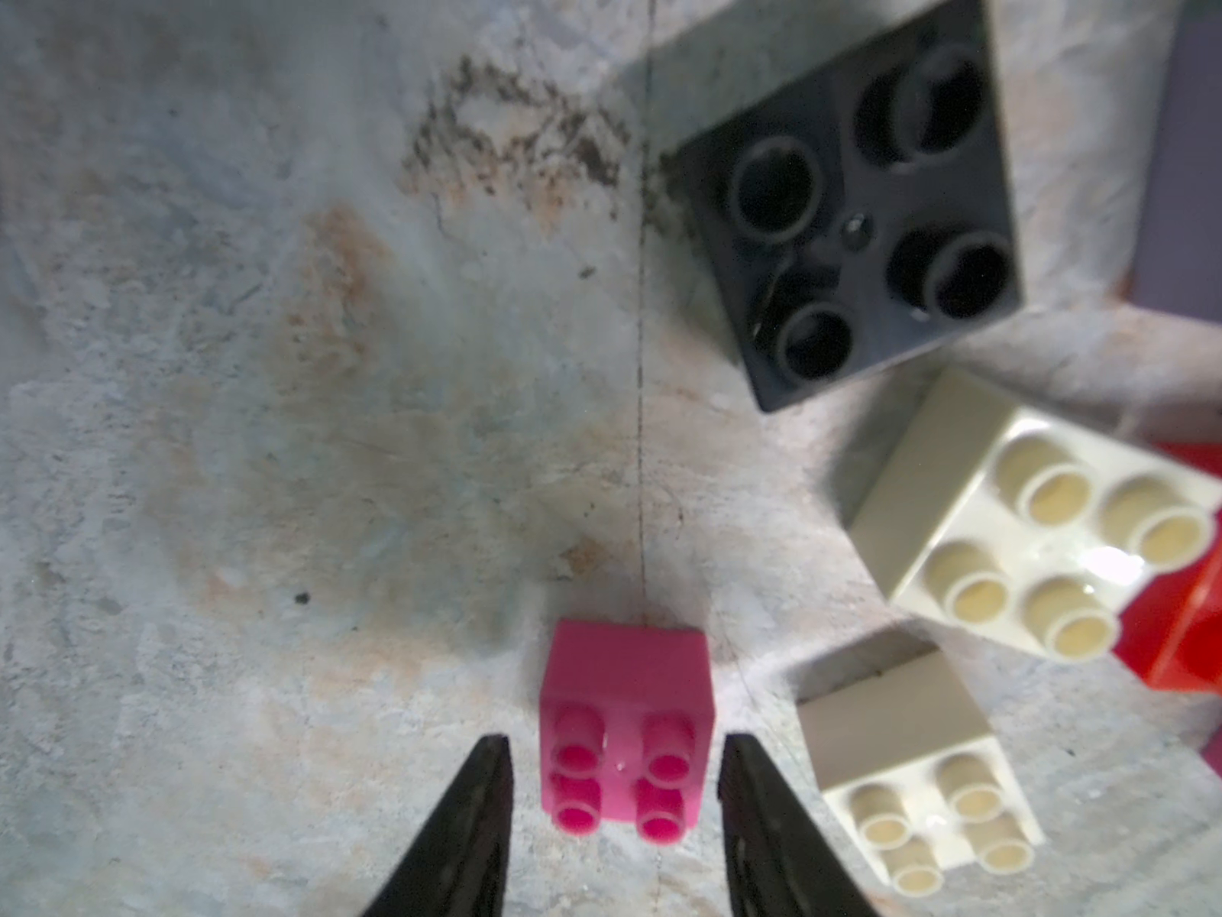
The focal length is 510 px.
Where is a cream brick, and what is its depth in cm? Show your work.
Position in the image: (911, 763)
Edge pixels: (839, 823), (1000, 744)
Apparent span = √((1000 - 839)² + (823 - 744)²) = 179 px
Real span ≈ 3.2 cm
Depth = focal length · real span / apparent span = 510 · 3.2 / 179 = 9.1 cm
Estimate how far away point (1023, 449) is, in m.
0.067
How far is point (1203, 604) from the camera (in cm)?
7.4
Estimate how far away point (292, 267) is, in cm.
8.4
